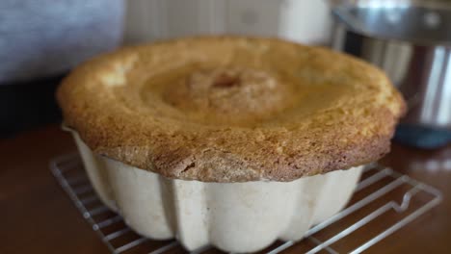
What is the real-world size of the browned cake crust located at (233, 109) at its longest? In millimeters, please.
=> 255 millimeters.
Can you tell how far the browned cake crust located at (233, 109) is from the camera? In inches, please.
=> 19.4 inches.
